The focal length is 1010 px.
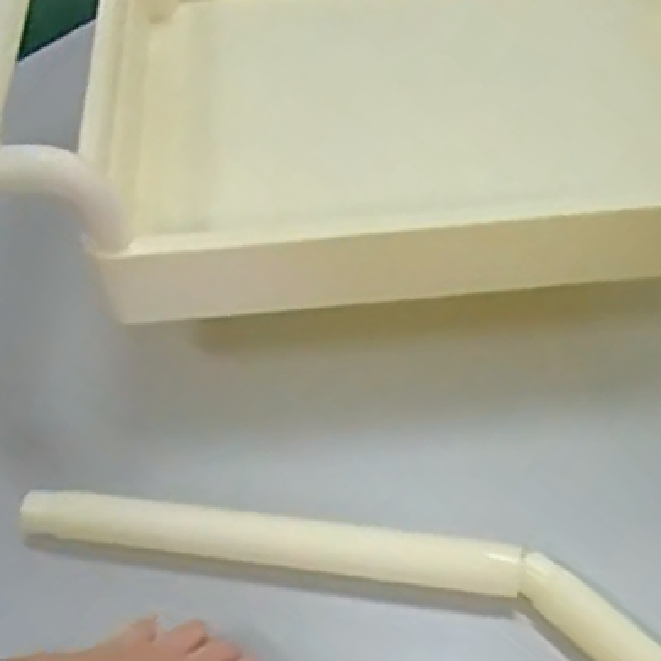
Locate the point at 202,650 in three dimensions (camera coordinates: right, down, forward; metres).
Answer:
(-0.070, 0.175, 0.558)

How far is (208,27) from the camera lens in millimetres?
845

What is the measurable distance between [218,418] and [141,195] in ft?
0.56

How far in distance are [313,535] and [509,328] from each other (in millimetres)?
236

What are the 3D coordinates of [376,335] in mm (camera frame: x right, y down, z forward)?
(34, 4, 757)

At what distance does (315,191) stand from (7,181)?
0.22 m

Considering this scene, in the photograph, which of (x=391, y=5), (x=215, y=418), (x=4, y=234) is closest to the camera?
(x=215, y=418)

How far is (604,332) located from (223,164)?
311mm

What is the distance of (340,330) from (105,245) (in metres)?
0.21

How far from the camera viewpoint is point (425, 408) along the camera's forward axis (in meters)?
0.75

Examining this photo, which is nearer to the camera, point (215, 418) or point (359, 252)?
point (359, 252)

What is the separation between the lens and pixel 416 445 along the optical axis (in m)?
0.74

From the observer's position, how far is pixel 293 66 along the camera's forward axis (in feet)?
2.68

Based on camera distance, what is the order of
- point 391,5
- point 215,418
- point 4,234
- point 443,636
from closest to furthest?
point 443,636, point 215,418, point 391,5, point 4,234

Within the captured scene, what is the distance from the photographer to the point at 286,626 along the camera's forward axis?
0.64 metres

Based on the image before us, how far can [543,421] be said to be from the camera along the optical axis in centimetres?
74.1

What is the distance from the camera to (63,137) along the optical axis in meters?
0.65

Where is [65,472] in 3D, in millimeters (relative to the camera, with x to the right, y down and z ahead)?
(-185, 99, 720)

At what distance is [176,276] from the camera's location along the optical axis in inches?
24.56

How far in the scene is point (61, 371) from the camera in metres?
0.73

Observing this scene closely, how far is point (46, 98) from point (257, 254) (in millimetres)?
170

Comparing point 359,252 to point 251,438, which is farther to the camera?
point 251,438
